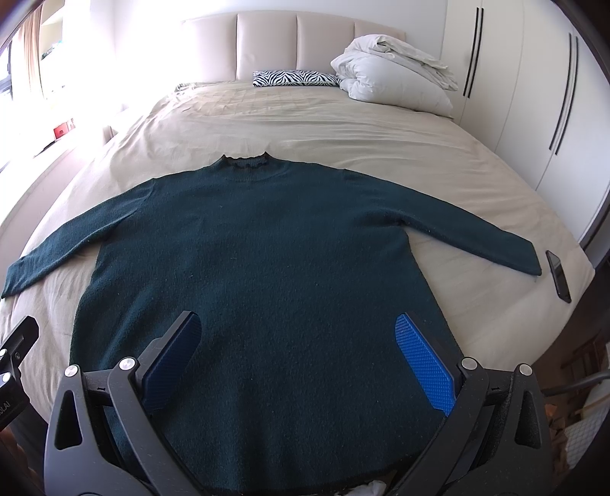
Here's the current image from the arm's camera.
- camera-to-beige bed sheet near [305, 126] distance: 705 mm.
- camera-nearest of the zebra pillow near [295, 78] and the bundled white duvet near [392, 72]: The bundled white duvet.
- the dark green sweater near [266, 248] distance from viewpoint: 316 mm.
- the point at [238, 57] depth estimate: 1374 mm.
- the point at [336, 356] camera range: 223 mm.
